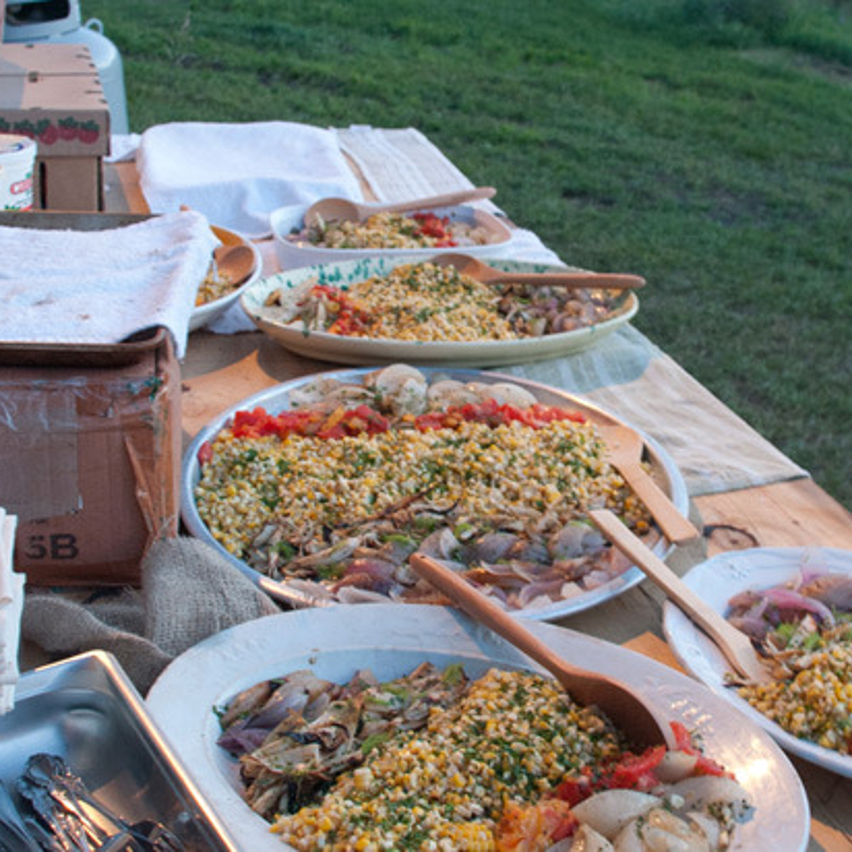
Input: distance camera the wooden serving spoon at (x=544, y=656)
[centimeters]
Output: 141.8 centimeters
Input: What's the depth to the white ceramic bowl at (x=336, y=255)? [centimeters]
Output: 232.2 centimeters
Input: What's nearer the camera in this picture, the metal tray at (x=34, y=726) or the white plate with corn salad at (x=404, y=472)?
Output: the metal tray
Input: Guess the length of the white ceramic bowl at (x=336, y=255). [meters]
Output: 0.331 meters
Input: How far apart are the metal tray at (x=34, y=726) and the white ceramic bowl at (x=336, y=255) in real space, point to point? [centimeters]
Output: 113.1 centimeters
